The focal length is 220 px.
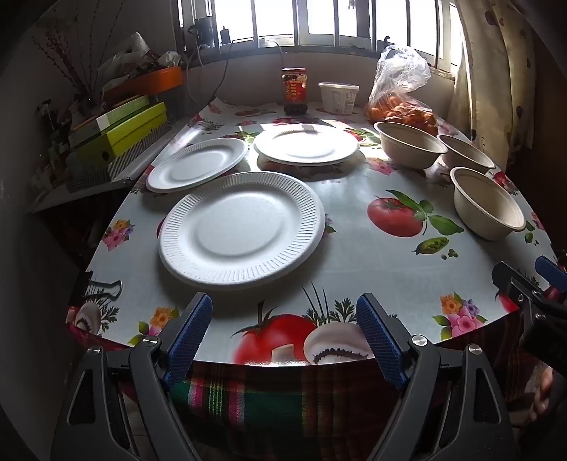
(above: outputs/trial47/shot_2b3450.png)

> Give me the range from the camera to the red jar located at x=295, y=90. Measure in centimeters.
48.2
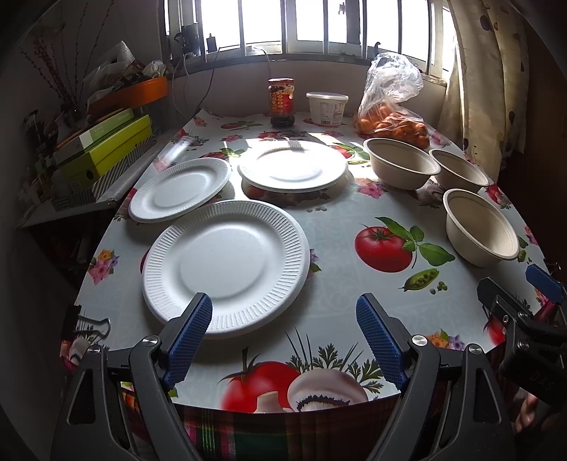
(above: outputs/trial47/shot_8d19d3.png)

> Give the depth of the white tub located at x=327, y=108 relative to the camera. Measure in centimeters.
50.0
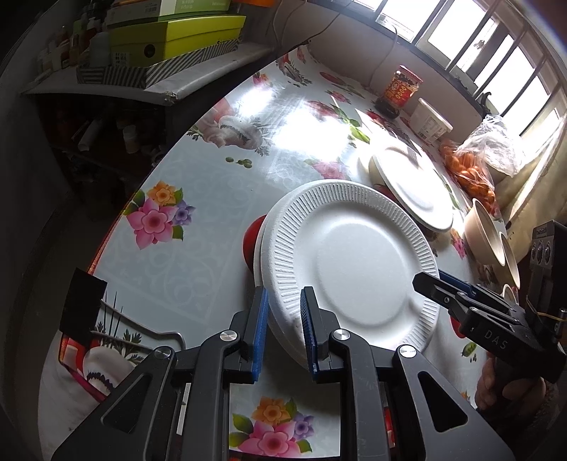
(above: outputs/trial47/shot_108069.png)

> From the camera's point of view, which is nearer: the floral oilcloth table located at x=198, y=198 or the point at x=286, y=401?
point at x=286, y=401
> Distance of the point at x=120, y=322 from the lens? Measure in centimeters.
10.4
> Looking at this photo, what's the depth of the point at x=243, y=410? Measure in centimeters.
10.4
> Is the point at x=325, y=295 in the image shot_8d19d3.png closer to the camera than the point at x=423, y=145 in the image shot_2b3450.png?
yes
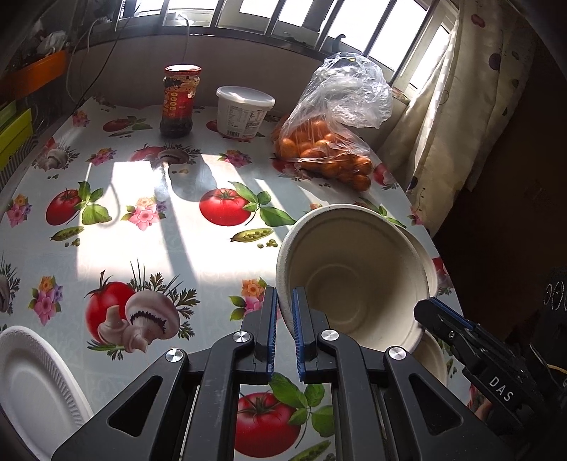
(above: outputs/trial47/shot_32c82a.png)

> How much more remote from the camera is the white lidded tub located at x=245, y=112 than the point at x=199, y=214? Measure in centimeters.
9.2
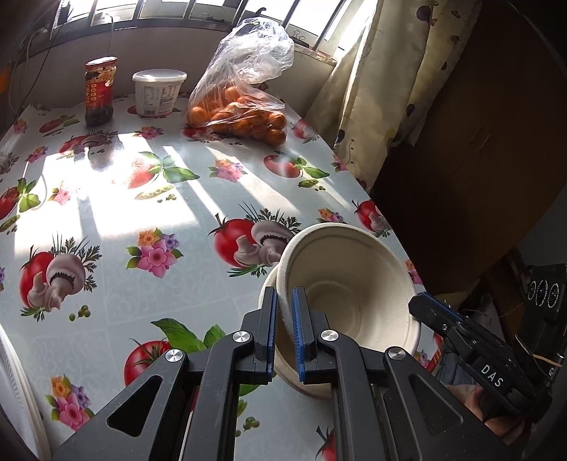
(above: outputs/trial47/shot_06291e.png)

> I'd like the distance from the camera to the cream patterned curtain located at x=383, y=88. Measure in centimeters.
42.1
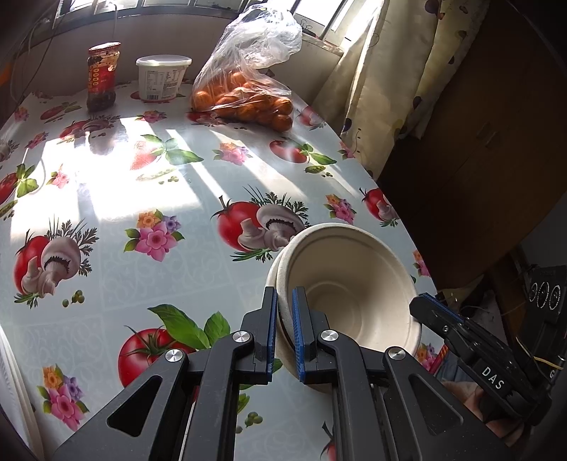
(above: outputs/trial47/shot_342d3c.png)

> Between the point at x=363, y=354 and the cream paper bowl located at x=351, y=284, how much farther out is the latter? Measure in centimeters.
12.0
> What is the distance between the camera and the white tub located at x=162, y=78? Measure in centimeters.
28.1
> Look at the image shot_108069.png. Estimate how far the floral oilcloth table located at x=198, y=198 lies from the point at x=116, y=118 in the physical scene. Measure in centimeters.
67.5
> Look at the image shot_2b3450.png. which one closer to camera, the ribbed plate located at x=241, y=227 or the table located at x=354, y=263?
table
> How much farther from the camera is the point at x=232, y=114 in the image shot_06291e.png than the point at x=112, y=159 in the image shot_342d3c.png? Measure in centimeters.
14.6
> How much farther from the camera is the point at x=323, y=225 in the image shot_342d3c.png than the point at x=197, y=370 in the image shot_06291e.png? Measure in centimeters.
10.5
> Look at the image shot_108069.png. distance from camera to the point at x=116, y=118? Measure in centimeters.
47.6
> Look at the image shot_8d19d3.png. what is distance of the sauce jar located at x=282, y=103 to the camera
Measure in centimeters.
48.3
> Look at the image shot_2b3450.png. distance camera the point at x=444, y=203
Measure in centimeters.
24.0
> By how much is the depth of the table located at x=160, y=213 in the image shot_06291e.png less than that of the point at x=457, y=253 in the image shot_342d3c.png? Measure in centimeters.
53.3
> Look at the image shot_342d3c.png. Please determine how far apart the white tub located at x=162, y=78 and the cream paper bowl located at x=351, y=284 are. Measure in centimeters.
45.8
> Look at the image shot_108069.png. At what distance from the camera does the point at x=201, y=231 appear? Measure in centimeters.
15.2
